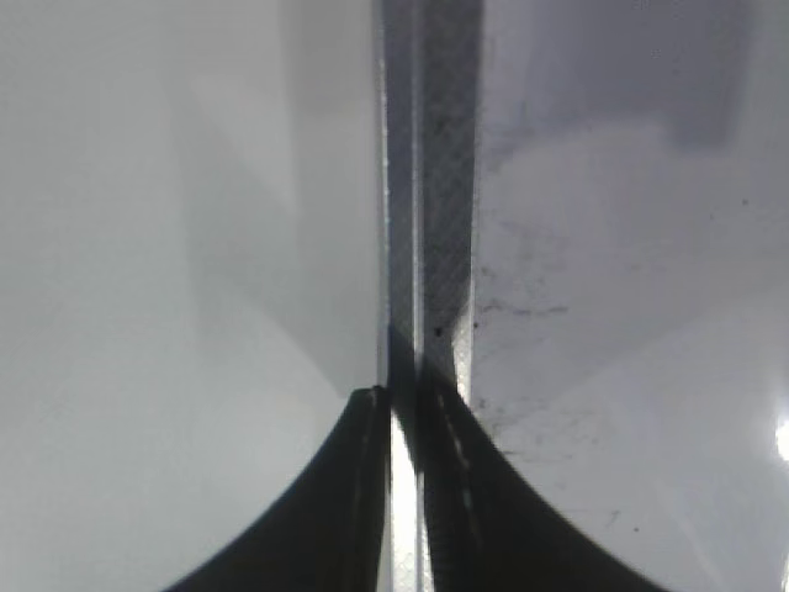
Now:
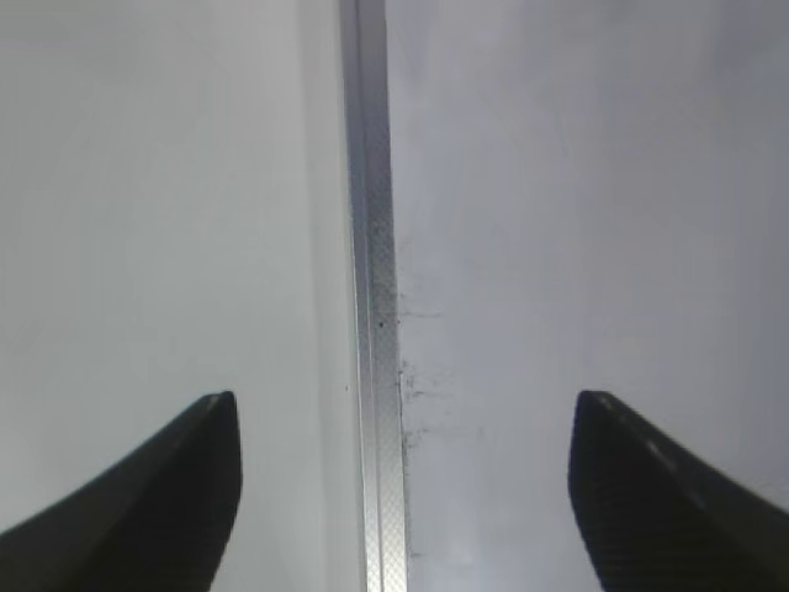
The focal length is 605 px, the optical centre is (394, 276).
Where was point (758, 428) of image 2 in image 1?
out of view
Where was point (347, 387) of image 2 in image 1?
hidden
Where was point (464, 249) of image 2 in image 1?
[631, 153]
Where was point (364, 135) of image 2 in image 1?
out of view
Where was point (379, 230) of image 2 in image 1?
[436, 104]
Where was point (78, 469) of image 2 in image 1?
out of view
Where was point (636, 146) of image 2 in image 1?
out of view
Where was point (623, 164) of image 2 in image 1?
out of view
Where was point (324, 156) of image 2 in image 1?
out of view
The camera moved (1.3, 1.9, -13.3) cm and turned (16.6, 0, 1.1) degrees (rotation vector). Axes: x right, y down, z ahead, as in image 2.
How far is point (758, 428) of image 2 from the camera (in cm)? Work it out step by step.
Same point in image 1: out of view, so can't triangulate
Estimated depth ~ 25.3 cm
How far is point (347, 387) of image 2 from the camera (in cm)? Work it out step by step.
Same point in image 1: hidden, so can't triangulate
Estimated depth ~ 24.2 cm
